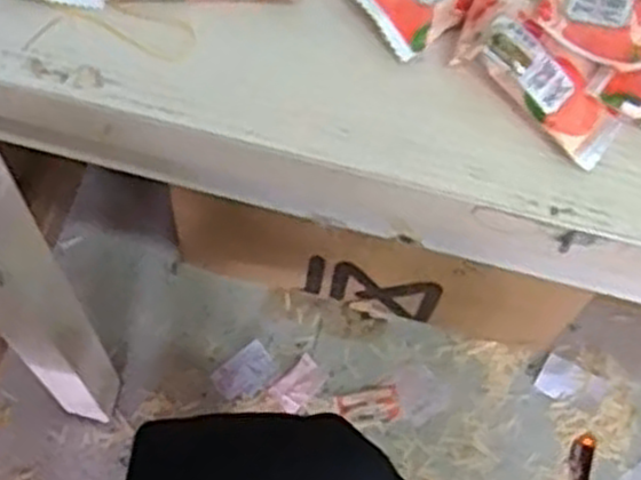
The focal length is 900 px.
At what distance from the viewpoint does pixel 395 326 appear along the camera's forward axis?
1041mm

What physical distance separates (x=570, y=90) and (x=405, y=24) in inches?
2.37

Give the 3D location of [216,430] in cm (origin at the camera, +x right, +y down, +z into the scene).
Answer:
(-6.1, 11.1, 52.0)

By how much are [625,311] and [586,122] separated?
0.80 meters

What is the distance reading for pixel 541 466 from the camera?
992 mm

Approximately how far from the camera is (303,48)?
32.1 cm

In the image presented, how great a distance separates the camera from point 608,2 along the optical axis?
0.31m

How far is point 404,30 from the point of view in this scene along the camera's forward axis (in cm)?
32.3

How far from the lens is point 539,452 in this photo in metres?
1.00

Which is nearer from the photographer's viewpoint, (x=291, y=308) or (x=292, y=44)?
(x=292, y=44)

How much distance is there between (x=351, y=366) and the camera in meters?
1.02

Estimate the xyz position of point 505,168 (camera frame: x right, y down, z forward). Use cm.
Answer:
(6.1, -2.4, 31.1)

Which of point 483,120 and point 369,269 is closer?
point 483,120

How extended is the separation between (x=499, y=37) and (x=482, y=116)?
2.7cm

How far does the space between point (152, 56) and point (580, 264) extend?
167 millimetres

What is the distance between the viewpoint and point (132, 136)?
0.32 metres

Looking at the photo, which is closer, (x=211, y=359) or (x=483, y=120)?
(x=483, y=120)

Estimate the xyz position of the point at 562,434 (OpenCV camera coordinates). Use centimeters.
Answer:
(25.8, 21.1, 100.6)

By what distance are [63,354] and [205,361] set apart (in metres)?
0.28

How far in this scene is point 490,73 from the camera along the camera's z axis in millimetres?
317

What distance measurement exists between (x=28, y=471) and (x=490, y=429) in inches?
19.83
